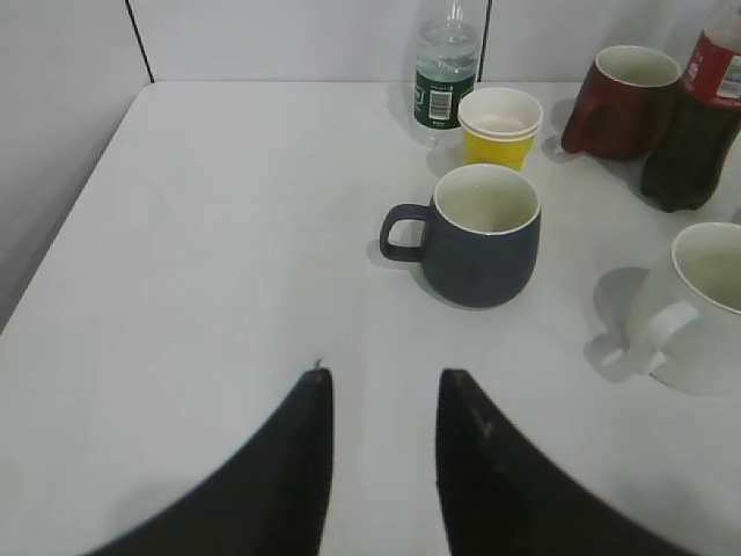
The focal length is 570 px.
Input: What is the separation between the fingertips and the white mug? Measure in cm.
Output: 28.9 centimeters.
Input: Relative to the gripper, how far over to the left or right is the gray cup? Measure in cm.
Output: Right: 7.0 centimeters.
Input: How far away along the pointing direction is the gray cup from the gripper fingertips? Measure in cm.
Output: 27.1 centimeters.
